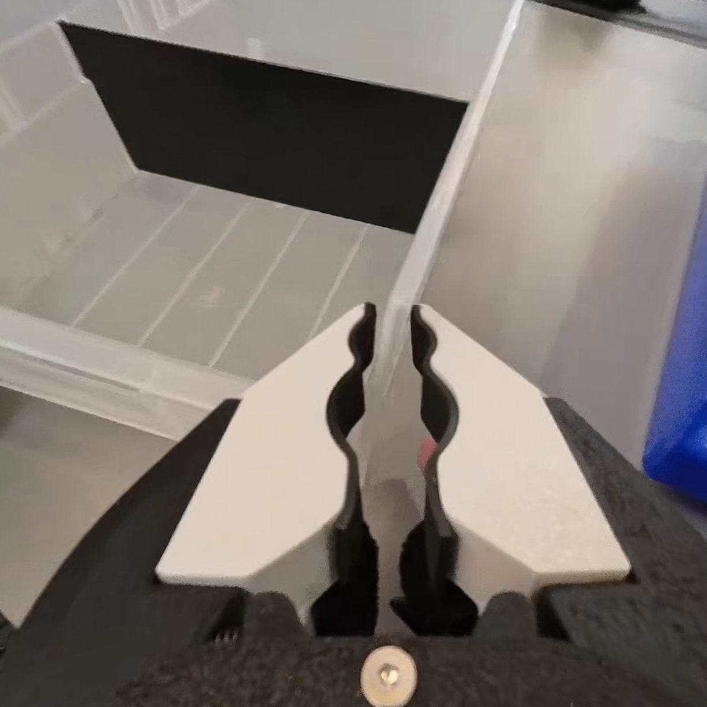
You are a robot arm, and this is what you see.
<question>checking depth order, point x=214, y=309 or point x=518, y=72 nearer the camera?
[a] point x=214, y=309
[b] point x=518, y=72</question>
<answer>a</answer>
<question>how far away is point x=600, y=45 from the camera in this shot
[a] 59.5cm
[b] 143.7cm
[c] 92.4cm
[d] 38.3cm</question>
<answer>d</answer>
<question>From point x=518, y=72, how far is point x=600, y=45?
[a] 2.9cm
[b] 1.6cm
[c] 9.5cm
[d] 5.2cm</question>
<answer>c</answer>
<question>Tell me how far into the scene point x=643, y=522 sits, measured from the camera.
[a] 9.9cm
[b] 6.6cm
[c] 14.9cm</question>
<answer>b</answer>
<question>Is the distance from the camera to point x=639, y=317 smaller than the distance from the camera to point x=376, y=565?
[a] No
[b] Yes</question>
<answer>a</answer>
